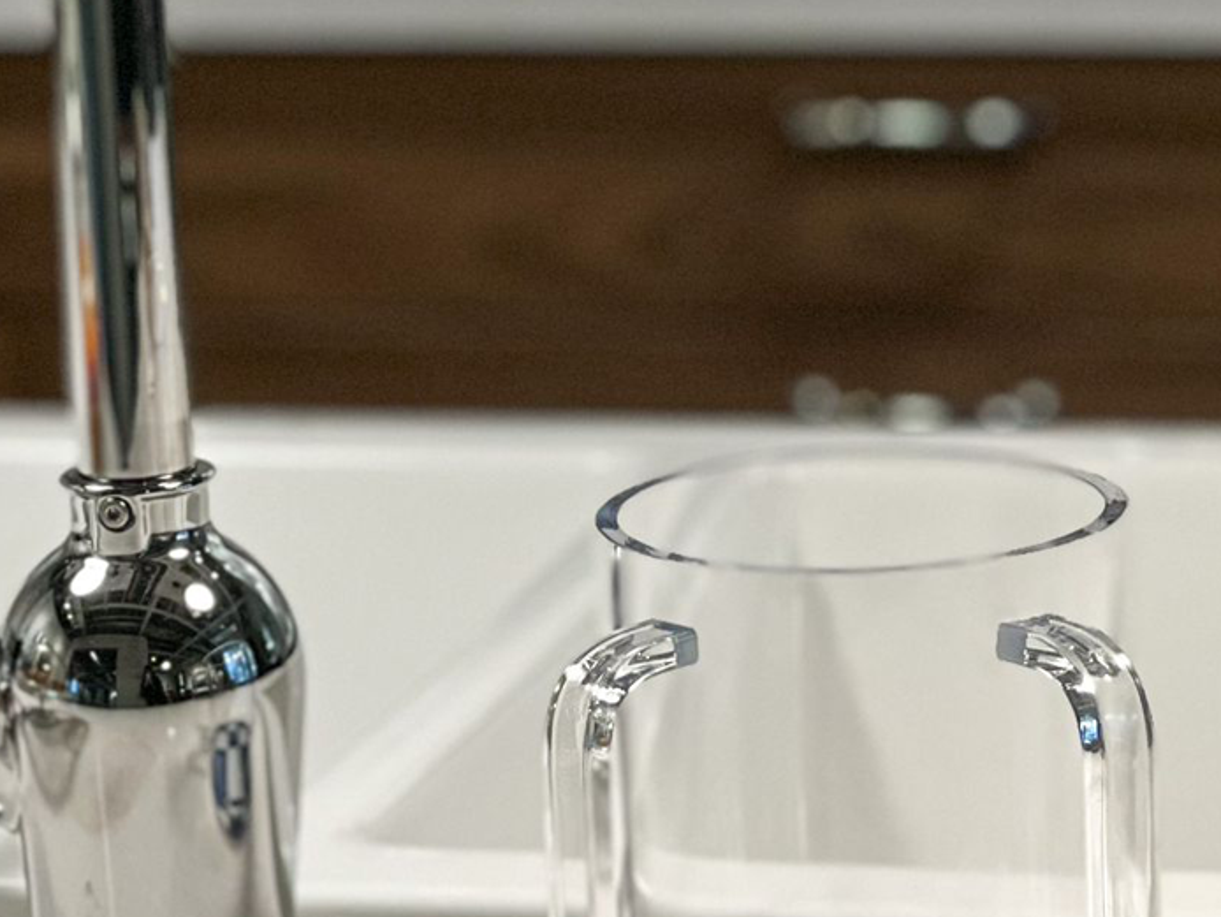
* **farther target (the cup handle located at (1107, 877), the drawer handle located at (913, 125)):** The drawer handle.
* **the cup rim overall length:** 4.6 in.
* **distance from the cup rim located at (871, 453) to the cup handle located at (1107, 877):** 6.1 in.
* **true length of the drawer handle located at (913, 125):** 4.9 in.
